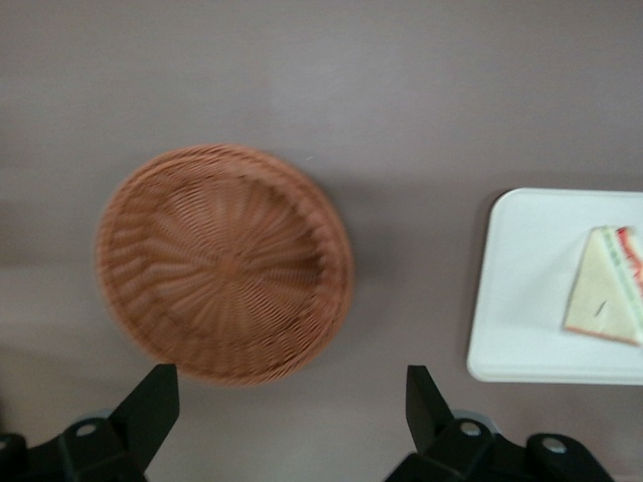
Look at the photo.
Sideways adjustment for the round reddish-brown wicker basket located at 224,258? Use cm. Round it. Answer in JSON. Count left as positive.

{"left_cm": 11}

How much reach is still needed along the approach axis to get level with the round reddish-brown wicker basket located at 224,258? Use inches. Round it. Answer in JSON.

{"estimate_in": 13}

